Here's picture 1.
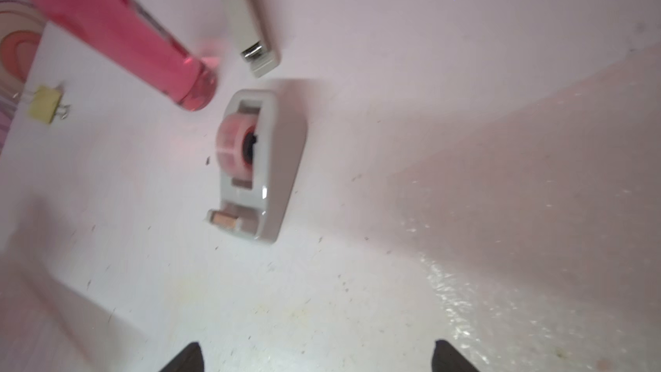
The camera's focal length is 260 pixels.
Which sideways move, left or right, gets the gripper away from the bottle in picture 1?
Right.

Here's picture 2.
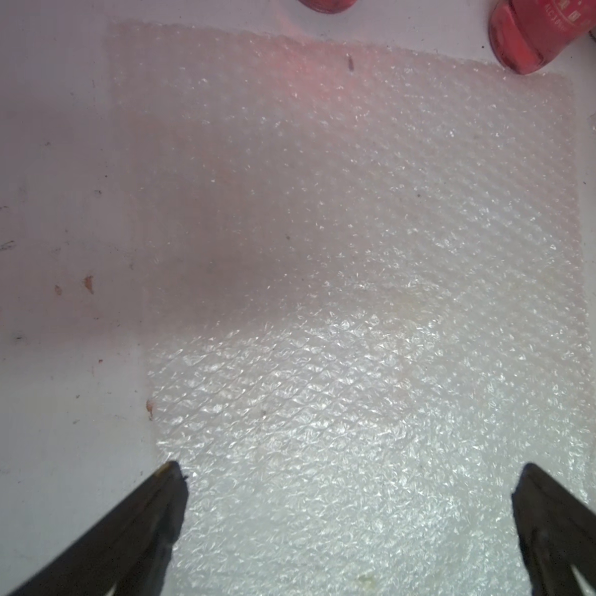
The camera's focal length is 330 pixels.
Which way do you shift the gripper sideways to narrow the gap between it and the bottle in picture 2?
Right.

